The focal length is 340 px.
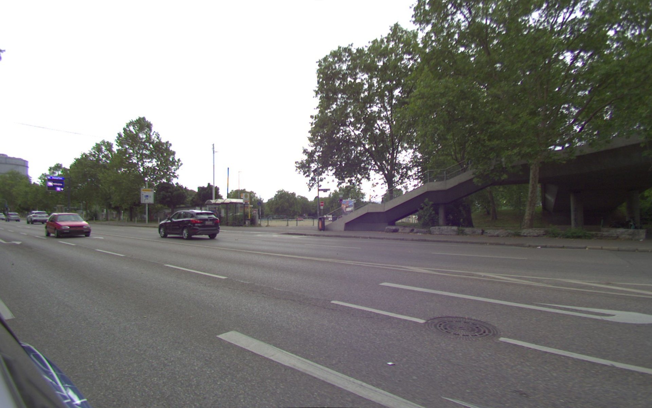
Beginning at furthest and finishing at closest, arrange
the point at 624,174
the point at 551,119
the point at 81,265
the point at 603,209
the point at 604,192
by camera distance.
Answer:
the point at 603,209 > the point at 604,192 > the point at 624,174 > the point at 551,119 > the point at 81,265

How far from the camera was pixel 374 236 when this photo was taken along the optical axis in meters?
20.5

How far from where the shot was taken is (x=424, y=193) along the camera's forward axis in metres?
24.1

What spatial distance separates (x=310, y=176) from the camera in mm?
32488

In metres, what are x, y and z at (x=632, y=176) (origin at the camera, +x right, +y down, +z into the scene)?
(20.96, -1.74, 22.82)

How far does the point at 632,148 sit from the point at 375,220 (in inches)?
599

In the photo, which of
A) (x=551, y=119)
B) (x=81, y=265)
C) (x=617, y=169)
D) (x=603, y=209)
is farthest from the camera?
(x=603, y=209)

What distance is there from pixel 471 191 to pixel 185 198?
35168 millimetres

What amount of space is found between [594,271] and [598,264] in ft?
5.92

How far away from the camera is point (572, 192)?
94.4 feet

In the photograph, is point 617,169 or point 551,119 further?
point 617,169

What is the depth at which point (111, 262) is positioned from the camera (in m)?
9.67

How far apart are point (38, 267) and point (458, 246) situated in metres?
14.7

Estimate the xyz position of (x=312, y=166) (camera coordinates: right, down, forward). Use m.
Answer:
(-0.78, -3.43, 33.11)

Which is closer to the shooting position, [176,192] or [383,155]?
[383,155]

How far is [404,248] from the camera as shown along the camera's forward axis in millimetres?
14210

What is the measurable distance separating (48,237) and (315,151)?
791 inches

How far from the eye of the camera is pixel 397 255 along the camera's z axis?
11.0 m

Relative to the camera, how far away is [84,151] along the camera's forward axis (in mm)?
58550

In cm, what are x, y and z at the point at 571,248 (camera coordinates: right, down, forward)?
(1043, 186, 1413)

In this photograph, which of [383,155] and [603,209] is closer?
[383,155]

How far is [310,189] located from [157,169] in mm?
26059

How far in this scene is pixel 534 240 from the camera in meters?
16.4
